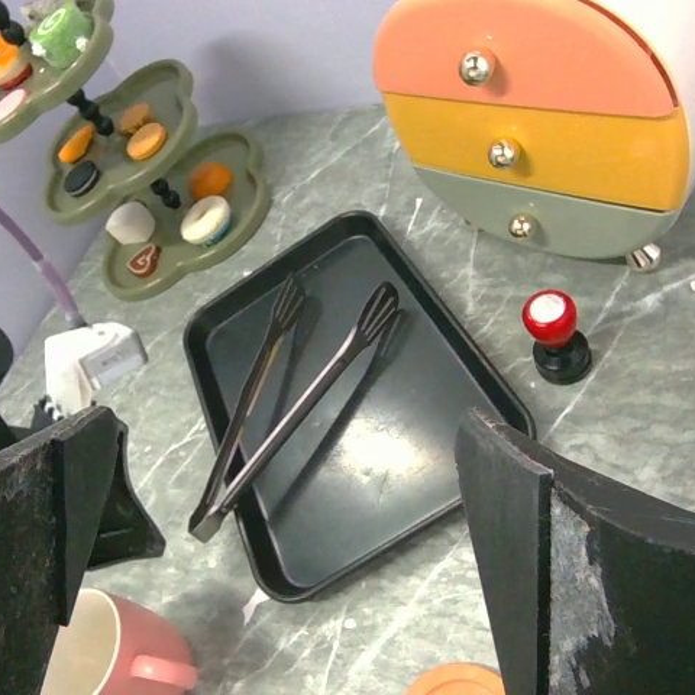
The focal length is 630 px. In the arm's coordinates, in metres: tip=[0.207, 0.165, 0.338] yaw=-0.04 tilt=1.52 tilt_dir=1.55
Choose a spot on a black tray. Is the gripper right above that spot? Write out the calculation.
Black tray: at (358, 484)
Going straight down, the gripper lands at: (535, 666)
Gap right in the image ≈ -0.110 m
Gap up in the image ≈ 0.143 m
Image right, in the arm's axes = (cos(yaw), sin(yaw)) = (cos(-0.04), sin(-0.04)) = (0.999, -0.040)
Image up, in the arm's axes = (-sin(yaw), cos(yaw)) = (0.040, 0.999)
Move = gap right * image right + gap up * image up = -0.110 * (0.999, -0.040) + 0.143 * (0.040, 0.999) = (-0.104, 0.147) m
New position = tip + move = (0.207, 0.165) + (-0.104, 0.147) = (0.103, 0.312) m
Distance to move = sqrt((-0.104)^2 + 0.147^2) = 0.180 m
Lined up (within 0.02 m)? 0.180 >= 0.02, so no
